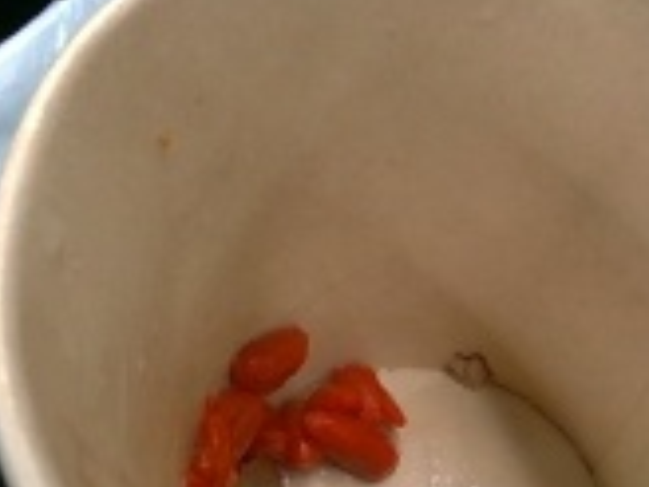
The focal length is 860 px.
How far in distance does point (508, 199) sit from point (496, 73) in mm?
29

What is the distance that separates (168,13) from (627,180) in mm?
63

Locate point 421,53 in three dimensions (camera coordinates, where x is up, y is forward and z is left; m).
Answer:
(0.024, 0.108, -0.012)

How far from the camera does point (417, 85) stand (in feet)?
0.373

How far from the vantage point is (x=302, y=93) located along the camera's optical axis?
107 mm

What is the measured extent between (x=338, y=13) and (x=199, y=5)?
0.059 ft

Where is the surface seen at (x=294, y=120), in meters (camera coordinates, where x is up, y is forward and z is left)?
(0.016, 0.111, 0.004)

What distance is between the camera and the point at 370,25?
0.333 ft

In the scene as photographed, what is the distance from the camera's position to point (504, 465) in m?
0.161

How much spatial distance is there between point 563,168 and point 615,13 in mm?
30

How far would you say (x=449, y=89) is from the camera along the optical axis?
0.375ft

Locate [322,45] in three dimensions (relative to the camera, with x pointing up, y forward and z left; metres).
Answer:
(0.024, 0.102, 0.000)

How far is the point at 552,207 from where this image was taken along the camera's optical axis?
0.129 metres

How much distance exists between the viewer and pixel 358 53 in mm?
105

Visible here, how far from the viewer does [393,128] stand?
122mm

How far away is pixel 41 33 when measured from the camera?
0.225 metres

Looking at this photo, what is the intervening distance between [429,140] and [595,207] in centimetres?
2.6
